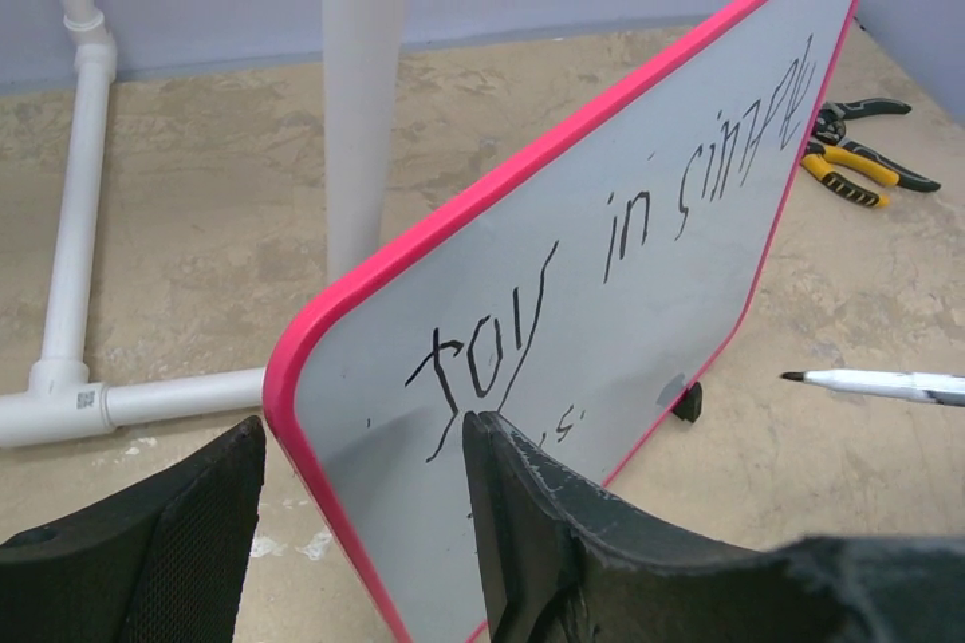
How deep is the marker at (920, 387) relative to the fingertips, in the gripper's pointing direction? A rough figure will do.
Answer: The approach depth from the fingertips to the marker at (920, 387) is about 3 centimeters.
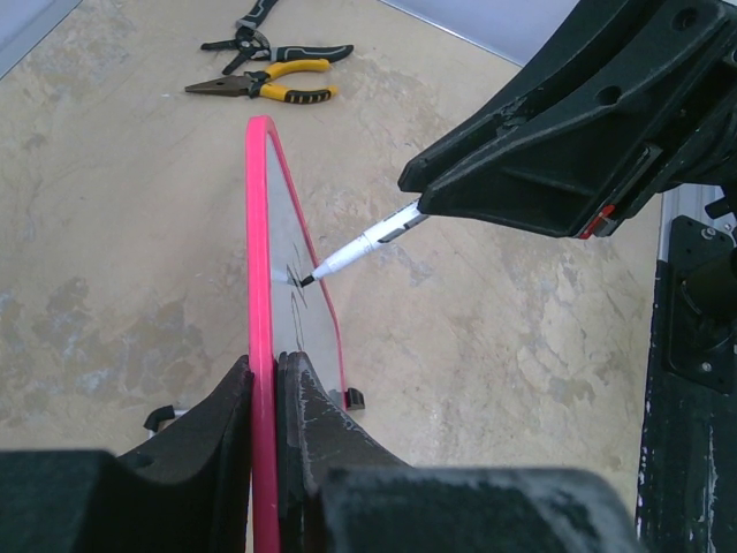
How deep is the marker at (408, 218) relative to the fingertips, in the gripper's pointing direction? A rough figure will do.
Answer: The approach depth from the fingertips to the marker at (408, 218) is about 8 centimeters.
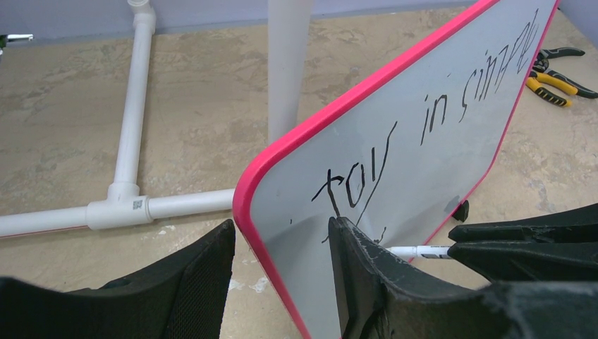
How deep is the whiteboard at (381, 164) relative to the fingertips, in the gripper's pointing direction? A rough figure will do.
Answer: The approach depth from the fingertips to the whiteboard at (381, 164) is about 5 centimeters.
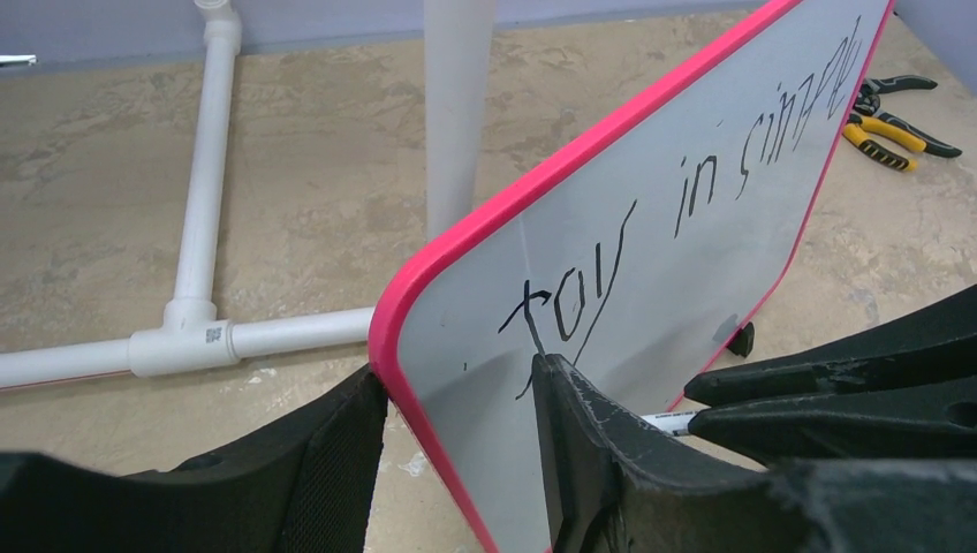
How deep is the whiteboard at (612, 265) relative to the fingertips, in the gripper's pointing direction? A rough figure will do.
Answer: The approach depth from the fingertips to the whiteboard at (612, 265) is about 5 centimeters.
